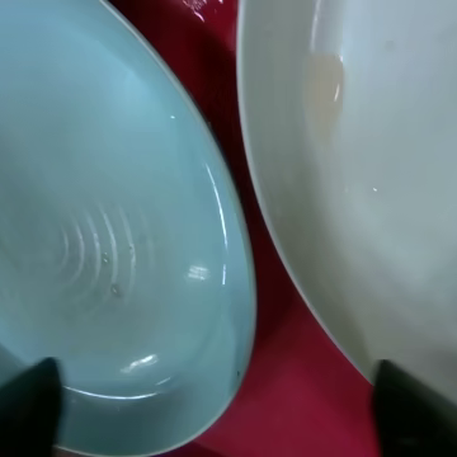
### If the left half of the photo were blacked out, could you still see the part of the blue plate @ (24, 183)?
no

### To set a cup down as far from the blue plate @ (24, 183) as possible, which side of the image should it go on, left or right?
right

